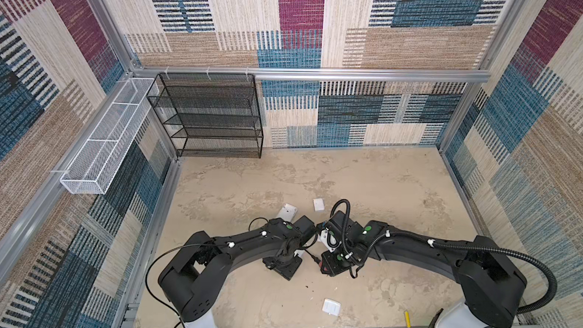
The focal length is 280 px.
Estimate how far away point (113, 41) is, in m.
0.86
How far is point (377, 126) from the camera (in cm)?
120.5
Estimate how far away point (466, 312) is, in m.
0.53
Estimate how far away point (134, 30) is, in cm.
86.1
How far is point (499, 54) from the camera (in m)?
0.92
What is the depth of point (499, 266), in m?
0.47
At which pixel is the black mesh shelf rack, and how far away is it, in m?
(205, 116), 1.125 m
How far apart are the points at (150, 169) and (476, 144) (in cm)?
124.2
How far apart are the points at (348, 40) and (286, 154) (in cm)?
51.9
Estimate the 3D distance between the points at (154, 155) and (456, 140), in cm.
124.0
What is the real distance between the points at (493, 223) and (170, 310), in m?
1.03
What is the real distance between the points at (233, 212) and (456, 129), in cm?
97.2
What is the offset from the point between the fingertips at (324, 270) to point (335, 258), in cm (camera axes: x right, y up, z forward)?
2.1, 6.5, -9.2
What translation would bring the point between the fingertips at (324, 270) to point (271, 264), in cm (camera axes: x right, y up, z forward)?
-15.4, 3.4, -5.0
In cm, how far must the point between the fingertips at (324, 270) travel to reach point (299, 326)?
16.9
